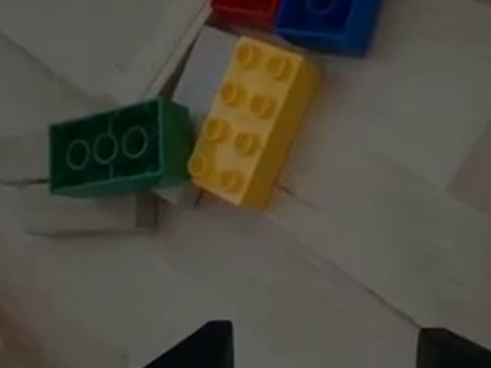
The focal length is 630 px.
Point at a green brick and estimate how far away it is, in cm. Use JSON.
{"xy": [121, 150], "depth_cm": 26.1}
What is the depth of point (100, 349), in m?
0.304
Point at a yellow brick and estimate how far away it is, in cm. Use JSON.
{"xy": [271, 83], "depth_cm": 24.7}
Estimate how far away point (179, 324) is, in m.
0.283
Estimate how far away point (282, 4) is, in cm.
24.2
